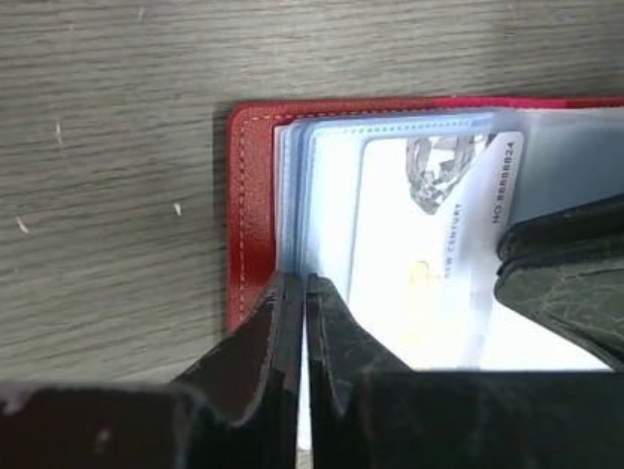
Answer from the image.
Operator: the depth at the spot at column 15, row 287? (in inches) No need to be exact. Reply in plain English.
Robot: The camera is separated from the spot at column 15, row 287 by 5 inches.
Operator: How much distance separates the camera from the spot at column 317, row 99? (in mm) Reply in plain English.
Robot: Looking through the camera, the spot at column 317, row 99 is about 145 millimeters away.
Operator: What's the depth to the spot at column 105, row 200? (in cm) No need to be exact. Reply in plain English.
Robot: From the viewpoint of this photo, the spot at column 105, row 200 is 13 centimeters away.
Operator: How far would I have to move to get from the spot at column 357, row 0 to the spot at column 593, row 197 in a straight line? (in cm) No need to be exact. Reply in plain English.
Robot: Taking depth into account, the spot at column 357, row 0 and the spot at column 593, row 197 are 10 centimeters apart.
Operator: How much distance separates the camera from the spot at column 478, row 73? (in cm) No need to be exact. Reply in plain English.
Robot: From the viewpoint of this photo, the spot at column 478, row 73 is 16 centimeters away.
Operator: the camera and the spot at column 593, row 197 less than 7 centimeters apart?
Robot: no
